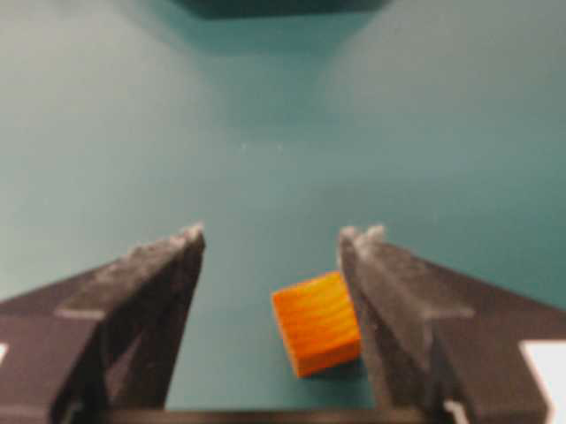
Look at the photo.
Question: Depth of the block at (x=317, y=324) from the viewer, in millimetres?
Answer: The camera is 175 mm from the block at (x=317, y=324).

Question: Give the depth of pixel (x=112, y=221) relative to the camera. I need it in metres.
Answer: 0.223 m or so.

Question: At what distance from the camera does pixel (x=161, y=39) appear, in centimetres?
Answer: Close to 26.8 cm.

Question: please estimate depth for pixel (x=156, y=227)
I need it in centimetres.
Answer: Pixel (x=156, y=227) sits about 22.1 cm away.

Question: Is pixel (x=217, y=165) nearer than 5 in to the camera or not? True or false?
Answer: false

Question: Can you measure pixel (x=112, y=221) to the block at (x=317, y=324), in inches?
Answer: Approximately 3.7 in.

